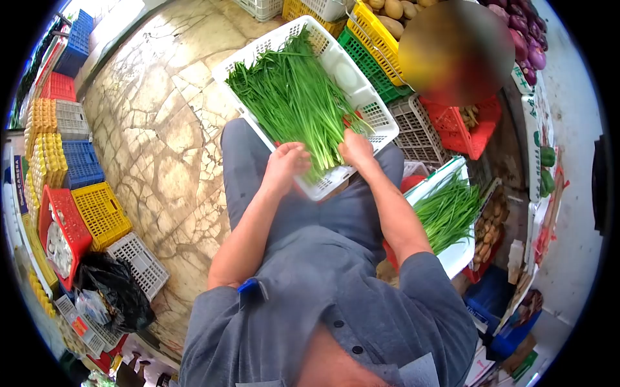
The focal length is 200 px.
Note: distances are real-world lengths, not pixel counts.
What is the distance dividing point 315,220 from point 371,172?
17.8cm

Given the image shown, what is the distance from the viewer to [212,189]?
0.98 m

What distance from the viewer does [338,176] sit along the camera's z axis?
1.865 ft

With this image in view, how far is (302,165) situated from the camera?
19.52 inches

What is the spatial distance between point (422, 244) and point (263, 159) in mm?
421

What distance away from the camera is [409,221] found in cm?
38.4

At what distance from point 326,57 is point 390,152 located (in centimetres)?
38.1

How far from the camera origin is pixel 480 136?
0.65 m

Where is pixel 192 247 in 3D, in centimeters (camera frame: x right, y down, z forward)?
(-67.7, 36.7, 100.8)

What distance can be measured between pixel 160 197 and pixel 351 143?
1.08 meters

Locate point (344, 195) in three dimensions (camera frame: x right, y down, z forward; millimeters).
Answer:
(106, 25, 535)

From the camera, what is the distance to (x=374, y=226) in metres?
0.52

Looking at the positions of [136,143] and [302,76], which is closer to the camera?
[302,76]

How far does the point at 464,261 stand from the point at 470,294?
146.5 centimetres

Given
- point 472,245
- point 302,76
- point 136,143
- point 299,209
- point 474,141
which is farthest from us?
point 136,143

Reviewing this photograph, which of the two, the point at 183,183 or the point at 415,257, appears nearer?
the point at 415,257

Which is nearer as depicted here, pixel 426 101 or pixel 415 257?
pixel 415 257

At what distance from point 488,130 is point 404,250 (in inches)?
34.10

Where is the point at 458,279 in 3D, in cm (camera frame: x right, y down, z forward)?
(160.5, 97.4, 143.4)

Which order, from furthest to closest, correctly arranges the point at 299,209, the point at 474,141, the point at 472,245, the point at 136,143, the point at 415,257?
the point at 136,143, the point at 472,245, the point at 474,141, the point at 299,209, the point at 415,257

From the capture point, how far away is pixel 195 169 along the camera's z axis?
37.04 inches

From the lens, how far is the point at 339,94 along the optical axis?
64.7 centimetres

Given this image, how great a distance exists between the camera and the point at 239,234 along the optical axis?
0.38 meters
